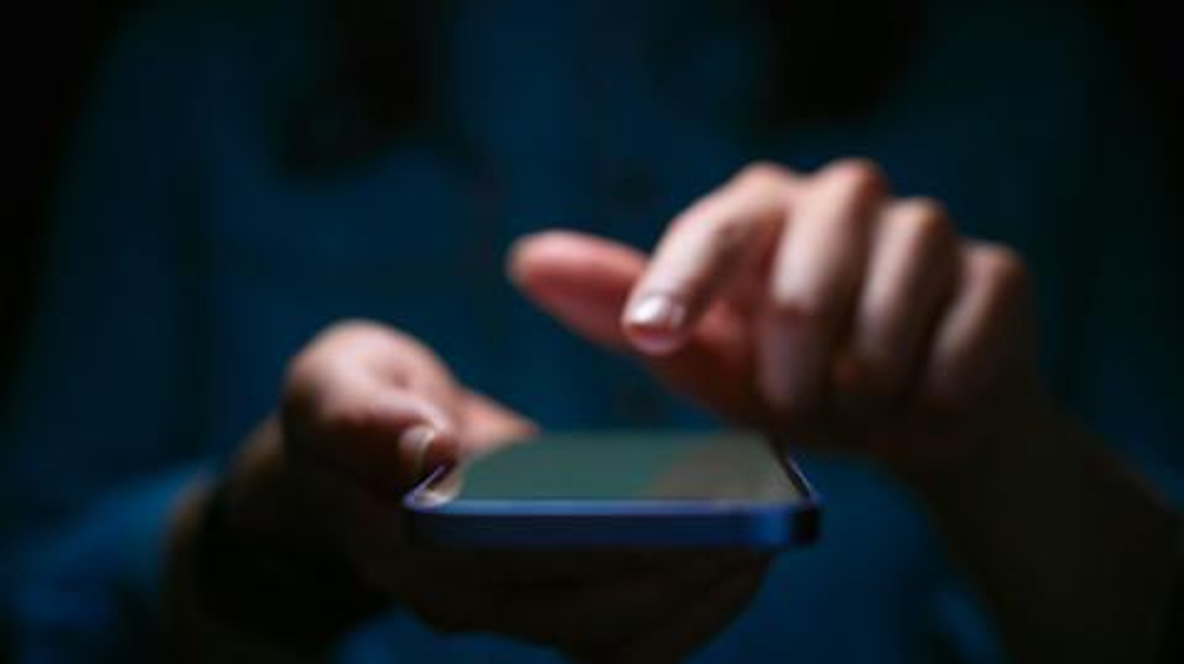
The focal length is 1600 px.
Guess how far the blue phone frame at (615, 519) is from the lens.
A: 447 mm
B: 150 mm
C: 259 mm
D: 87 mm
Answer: C
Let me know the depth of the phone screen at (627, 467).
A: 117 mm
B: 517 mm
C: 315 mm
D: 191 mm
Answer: C
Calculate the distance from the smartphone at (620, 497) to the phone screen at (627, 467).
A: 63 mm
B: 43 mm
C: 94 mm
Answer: B
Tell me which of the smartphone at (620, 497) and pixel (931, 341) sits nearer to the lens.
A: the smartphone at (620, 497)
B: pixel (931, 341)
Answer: A
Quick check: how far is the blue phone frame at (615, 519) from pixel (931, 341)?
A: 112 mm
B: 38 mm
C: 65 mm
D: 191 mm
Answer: D
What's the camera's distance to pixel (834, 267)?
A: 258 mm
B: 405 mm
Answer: B
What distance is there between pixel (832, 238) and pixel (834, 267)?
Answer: 9 mm
